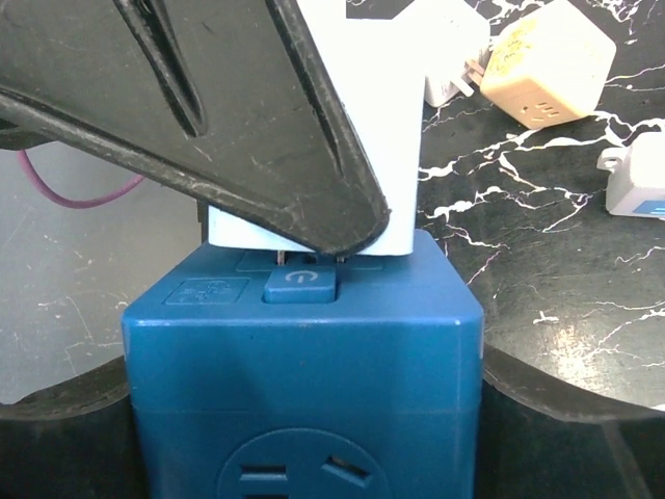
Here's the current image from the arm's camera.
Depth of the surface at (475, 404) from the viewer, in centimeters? 7.5 centimeters.
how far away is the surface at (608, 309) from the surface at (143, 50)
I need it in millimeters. 325 millimeters.
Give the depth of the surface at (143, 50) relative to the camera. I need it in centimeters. 7.4 centimeters.
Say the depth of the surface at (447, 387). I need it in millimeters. 73 millimeters.
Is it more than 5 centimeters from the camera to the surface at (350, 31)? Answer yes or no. Yes.
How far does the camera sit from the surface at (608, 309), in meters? 0.304 meters.
